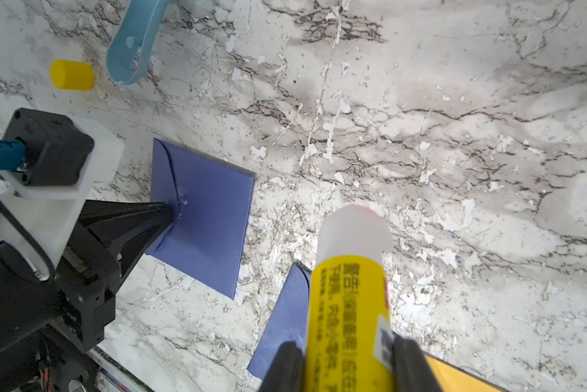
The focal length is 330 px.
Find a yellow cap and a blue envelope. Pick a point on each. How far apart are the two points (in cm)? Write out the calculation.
Yellow cap: at (72, 75), depth ~ 31.1 cm
Blue envelope: at (204, 187), depth ~ 29.5 cm
Gap across the image ~ 16.3 cm
Depth gap = 31.1 - 29.5 = 1.6 cm
Distance = sqrt(gap across the image**2 + depth gap**2) = sqrt(16.3**2 + 1.6**2) = 16.4 cm
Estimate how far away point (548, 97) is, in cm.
19.7
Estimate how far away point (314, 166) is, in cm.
25.5
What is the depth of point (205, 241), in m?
0.302
